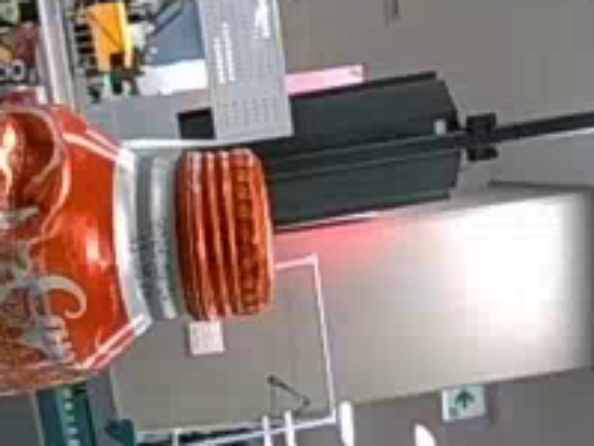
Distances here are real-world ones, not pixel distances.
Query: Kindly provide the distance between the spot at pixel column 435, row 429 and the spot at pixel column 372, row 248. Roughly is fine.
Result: Approx. 244 cm
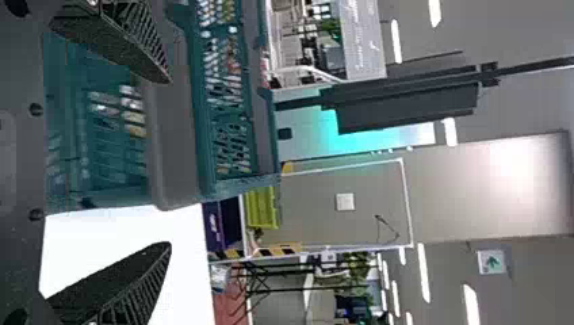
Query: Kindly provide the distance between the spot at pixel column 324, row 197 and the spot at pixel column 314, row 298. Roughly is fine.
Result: Approx. 482 cm
